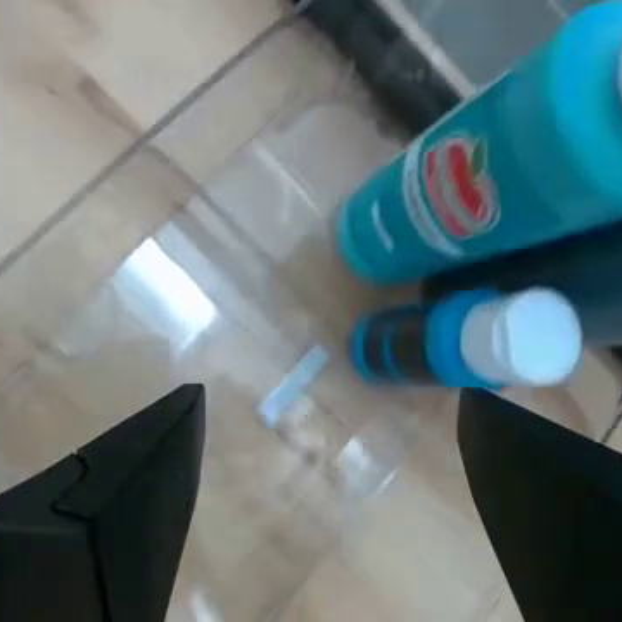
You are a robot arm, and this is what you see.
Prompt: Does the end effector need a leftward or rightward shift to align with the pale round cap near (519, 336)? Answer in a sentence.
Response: Measured against the claw, the pale round cap near (519, 336) lies right.

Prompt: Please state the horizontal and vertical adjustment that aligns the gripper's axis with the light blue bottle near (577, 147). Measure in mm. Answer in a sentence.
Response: The sideways and vertical offset from the gripper's axis to the light blue bottle near (577, 147) is 54 mm to the right and 47 mm up.

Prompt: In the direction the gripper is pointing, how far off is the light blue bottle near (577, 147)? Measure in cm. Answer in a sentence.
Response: Counting only the direction the gripper points, the light blue bottle near (577, 147) is ahead of the jaw tips by 3.0 cm.

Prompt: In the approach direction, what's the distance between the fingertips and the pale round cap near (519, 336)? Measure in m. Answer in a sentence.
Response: The approach depth from the fingertips to the pale round cap near (519, 336) is about 0.045 m.

